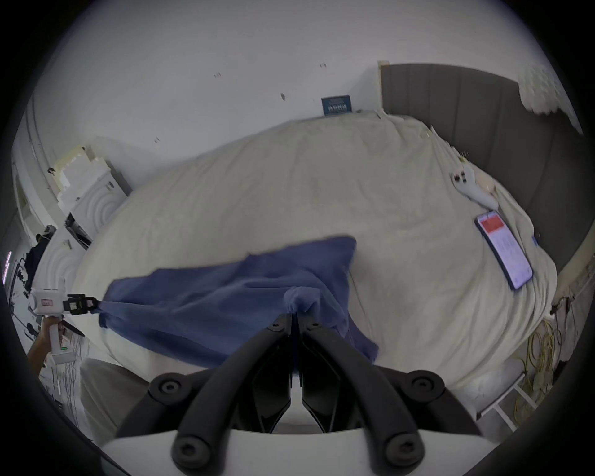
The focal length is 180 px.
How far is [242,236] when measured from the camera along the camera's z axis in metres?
0.34

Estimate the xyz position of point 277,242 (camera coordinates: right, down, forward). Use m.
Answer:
(-0.036, 0.007, 0.309)

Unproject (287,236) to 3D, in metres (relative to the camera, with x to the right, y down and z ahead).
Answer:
(-0.019, -0.003, 0.311)

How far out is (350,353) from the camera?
0.201ft

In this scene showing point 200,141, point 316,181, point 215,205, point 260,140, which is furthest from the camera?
point 200,141

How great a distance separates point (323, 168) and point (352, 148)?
134mm

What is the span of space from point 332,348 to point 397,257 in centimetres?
21.8

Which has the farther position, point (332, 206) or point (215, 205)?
point (215, 205)

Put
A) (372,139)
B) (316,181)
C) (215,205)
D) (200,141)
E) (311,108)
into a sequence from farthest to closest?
1. (200,141)
2. (311,108)
3. (372,139)
4. (215,205)
5. (316,181)

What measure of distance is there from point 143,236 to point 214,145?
86.3 cm

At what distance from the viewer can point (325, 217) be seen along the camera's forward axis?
12.61 inches

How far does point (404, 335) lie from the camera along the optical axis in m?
0.17

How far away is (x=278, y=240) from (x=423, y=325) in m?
0.26

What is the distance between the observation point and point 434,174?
0.32 m

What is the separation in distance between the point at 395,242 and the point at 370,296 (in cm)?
9.9

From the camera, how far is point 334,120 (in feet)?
2.41

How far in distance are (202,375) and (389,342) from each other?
0.672 feet

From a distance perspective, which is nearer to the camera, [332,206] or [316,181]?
[332,206]

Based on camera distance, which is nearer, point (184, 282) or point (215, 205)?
point (184, 282)

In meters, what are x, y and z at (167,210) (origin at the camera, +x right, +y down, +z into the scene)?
(-0.467, -0.101, 0.515)

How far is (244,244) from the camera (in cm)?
32.4

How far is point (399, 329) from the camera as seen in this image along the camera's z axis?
17.6 cm

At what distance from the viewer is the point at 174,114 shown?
31.82 inches
